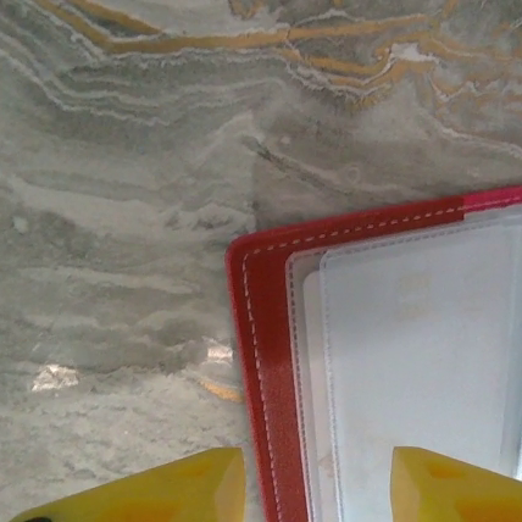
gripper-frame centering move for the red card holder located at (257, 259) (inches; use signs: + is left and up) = (0.5, 1.4)
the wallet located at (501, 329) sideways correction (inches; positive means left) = -2.0
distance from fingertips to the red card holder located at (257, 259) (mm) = 44
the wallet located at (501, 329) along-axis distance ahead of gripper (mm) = 44
